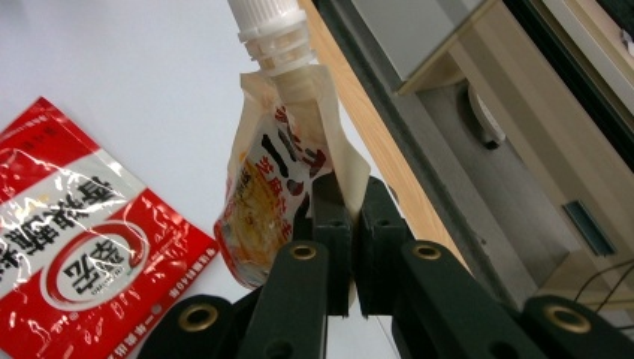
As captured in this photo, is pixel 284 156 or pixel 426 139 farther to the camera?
pixel 426 139

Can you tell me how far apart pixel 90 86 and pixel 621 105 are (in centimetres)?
136.8

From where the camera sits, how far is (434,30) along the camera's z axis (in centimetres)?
138.1

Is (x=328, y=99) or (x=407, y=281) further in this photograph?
(x=328, y=99)

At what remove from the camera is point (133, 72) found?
0.377 meters

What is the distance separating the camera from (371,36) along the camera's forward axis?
163.6 cm

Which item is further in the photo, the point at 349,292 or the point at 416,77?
the point at 416,77

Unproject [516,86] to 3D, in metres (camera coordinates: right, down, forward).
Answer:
(0.757, -0.355, 1.212)

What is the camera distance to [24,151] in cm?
27.6

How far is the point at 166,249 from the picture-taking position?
1.005 feet

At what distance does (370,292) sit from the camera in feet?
0.264

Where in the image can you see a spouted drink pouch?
(280,186)

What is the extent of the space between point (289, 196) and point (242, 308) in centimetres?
7.3

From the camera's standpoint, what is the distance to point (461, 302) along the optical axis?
5.5 centimetres

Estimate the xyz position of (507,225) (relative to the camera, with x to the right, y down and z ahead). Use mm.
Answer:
(928, 217, 1559)

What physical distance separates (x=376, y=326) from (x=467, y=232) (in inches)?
47.24

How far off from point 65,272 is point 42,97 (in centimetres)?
16.7

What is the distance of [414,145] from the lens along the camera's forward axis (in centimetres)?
151.6
